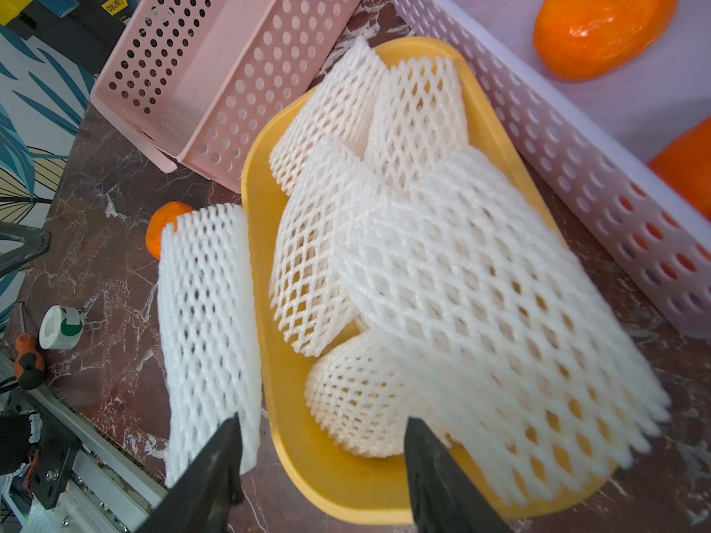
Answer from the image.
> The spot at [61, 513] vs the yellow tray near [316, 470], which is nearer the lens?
The yellow tray near [316, 470].
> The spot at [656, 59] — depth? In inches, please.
7.9 inches.
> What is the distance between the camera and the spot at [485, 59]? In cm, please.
17.9 centimeters.
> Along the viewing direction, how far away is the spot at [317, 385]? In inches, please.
7.2 inches.
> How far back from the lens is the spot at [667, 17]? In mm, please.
179 millimeters.
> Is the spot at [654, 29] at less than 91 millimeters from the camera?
Nope.
